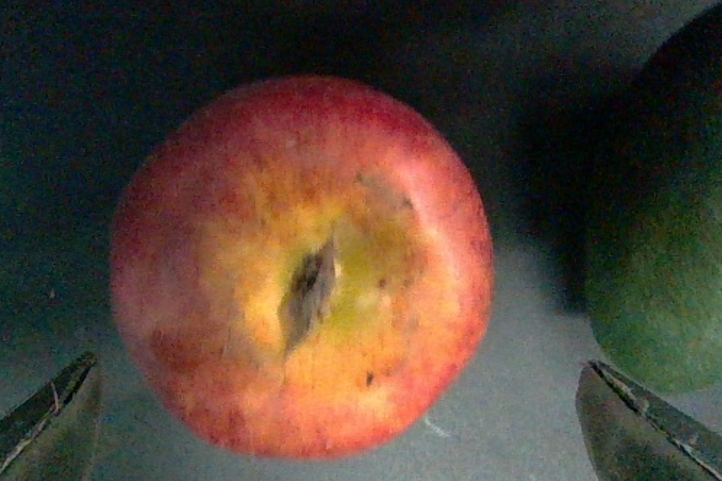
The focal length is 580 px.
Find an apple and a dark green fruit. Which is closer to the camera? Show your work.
Apple: pixel (302, 262), depth ≈ 8.2 cm
Dark green fruit: pixel (685, 215), depth ≈ 10.3 cm
Comparison: 8.2 < 10.3
Closer to the camera: apple
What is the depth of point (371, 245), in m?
0.08
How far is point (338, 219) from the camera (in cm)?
8.2
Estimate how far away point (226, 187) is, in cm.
8.3
